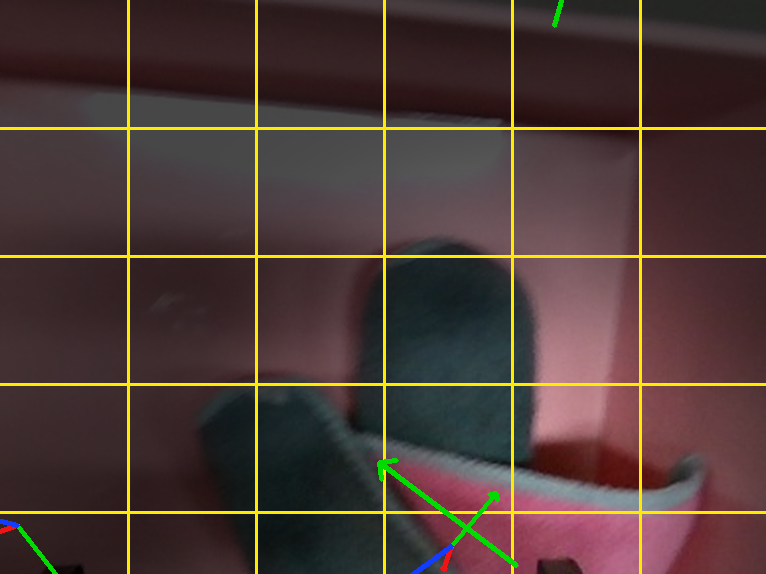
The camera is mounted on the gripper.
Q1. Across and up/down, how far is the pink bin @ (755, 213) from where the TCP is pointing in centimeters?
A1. right 11.5 and up 7.6

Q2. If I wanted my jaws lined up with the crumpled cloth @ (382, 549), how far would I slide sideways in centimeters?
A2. right 1.7

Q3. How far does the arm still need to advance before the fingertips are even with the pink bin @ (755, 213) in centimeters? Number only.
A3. 4.7

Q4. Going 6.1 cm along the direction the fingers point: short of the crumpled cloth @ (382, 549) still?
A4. Yep.

